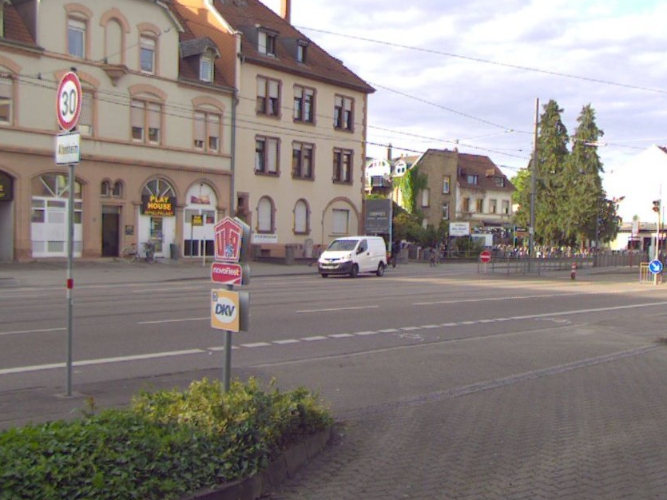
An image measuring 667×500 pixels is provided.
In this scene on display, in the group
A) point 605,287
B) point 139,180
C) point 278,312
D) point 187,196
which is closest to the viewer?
point 278,312

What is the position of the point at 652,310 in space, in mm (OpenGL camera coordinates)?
(8056, -1468, -19874)

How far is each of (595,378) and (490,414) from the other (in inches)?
99.5

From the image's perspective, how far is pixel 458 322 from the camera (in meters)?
16.7

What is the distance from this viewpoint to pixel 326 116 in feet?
168

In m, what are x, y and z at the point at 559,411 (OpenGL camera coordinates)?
(2.26, -1.55, -7.82)

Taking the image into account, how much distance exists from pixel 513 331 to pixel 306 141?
35.8 metres

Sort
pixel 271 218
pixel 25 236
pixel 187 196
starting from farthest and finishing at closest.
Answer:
pixel 271 218 → pixel 187 196 → pixel 25 236

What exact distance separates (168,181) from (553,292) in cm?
2319

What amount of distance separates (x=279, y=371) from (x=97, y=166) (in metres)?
30.7

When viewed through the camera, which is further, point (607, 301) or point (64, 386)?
point (607, 301)

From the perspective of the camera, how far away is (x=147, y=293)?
809 inches

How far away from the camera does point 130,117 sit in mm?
39830

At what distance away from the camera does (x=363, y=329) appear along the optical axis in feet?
49.4

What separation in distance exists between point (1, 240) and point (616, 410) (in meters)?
33.2

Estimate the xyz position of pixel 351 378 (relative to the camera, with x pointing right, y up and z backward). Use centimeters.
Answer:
(23, -154, -976)

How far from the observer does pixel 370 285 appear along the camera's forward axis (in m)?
26.5

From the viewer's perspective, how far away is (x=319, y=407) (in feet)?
26.5

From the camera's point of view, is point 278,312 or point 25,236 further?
point 25,236

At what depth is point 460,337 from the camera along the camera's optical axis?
1425 centimetres

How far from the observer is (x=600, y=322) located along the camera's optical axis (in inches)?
688

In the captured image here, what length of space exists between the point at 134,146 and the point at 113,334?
28.3 meters

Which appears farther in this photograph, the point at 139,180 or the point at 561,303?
the point at 139,180
